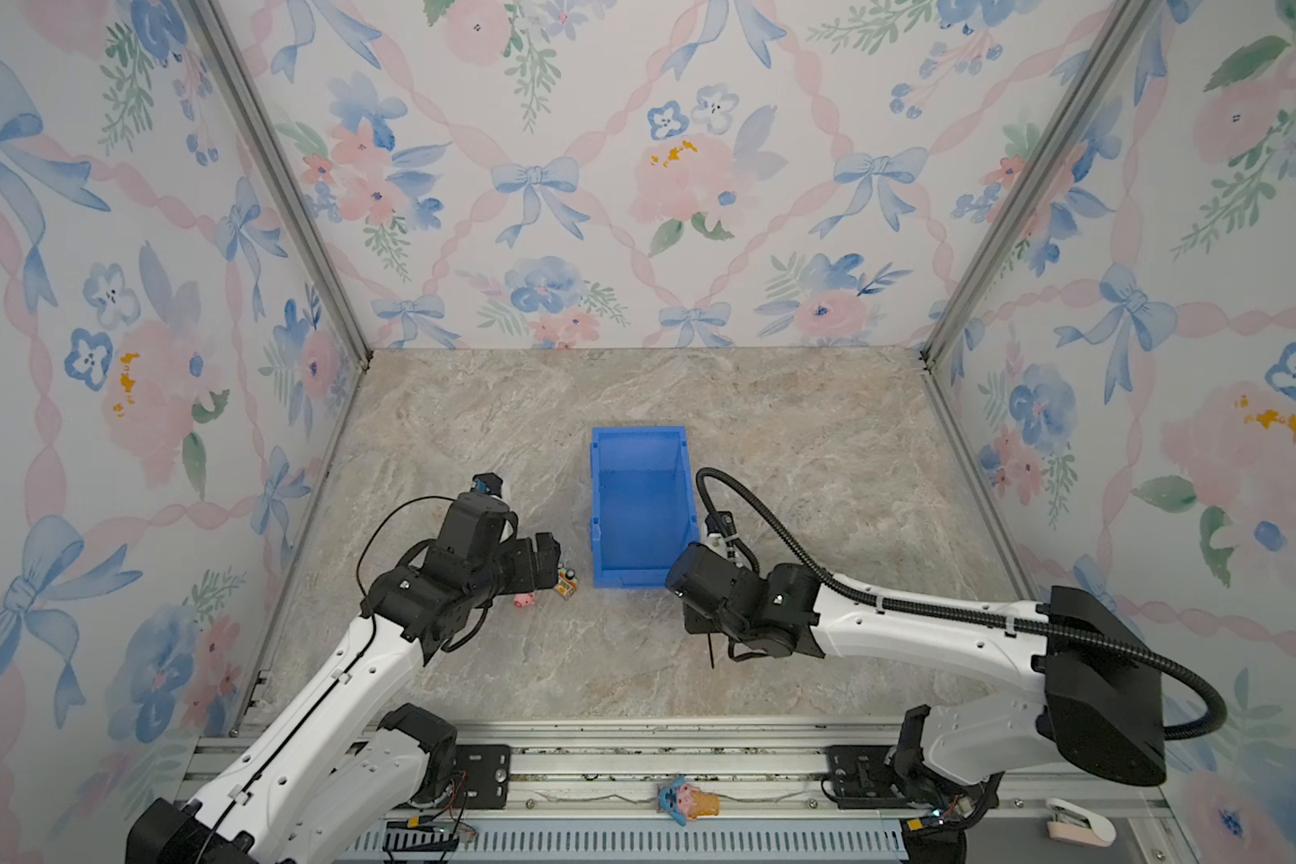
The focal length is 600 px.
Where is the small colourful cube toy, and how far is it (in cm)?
(567, 585), 89.4 cm
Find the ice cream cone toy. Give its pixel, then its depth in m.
(682, 801), 0.713 m
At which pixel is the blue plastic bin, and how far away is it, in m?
(642, 479), 1.031 m
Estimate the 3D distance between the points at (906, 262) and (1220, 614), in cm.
67.2
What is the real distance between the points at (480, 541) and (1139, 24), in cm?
103.7
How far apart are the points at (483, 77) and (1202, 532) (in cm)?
107.6
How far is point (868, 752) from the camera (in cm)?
76.7
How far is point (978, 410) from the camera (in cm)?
111.3
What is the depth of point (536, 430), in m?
1.103
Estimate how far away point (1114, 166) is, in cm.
81.3
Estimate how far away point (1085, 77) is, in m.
0.825
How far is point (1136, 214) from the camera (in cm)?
78.0
